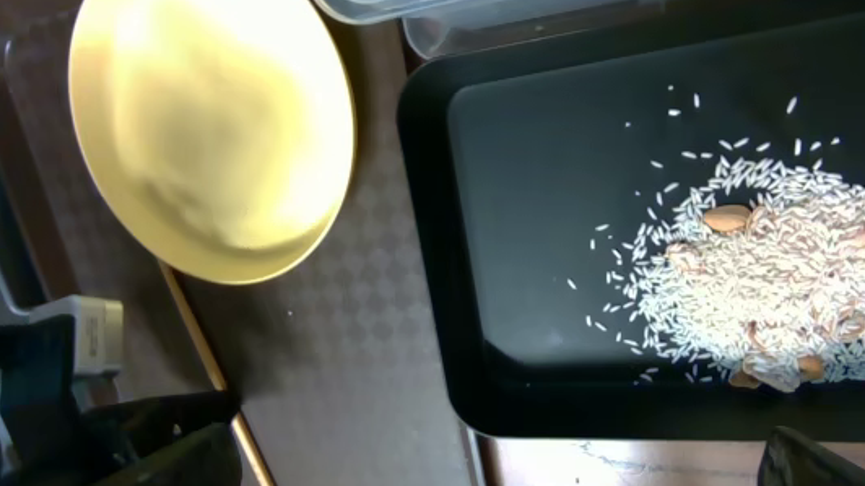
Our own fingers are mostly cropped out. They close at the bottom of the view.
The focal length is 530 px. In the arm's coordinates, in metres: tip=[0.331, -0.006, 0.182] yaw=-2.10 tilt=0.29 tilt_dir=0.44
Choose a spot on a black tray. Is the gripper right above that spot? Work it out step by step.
Black tray: pixel (524, 153)
Where the gripper would land: (584, 253)
Gap right in the image ≈ -0.032 m
Gap up in the image ≈ 0.049 m
Image right, in the arm's axes = (cos(yaw), sin(yaw)) = (cos(-2.10), sin(-2.10)) = (-0.505, -0.863)
Image up, in the arm's axes = (-sin(yaw), cos(yaw)) = (0.863, -0.505)
Move = gap right × image right + gap up × image up = -0.032 × (-0.505, -0.863) + 0.049 × (0.863, -0.505) = (0.058, 0.003) m
Goal = tip + move = (0.331, -0.006) + (0.058, 0.003) = (0.389, -0.003) m
Length of the move = √(0.058² + 0.003²) = 0.058 m
Lined up (within 0.02 m)? 0.058 ≥ 0.02, so no
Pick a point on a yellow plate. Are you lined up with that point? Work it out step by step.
Yellow plate: pixel (210, 85)
Where the gripper would land: (584, 253)
Gap right in the image ≈ -0.216 m
Gap up in the image ≈ 0.086 m
Image right, in the arm's axes = (cos(yaw), sin(yaw)) = (cos(-2.10), sin(-2.10)) = (-0.505, -0.863)
Image up, in the arm's axes = (-sin(yaw), cos(yaw)) = (0.863, -0.505)
Move = gap right × image right + gap up × image up = -0.216 × (-0.505, -0.863) + 0.086 × (0.863, -0.505) = (0.183, 0.143) m
Goal = tip + move = (0.331, -0.006) + (0.183, 0.143) = (0.514, 0.137) m
Length of the move = √(0.183² + 0.143²) = 0.232 m
Lined up (within 0.02 m)? 0.232 ≥ 0.02, so no
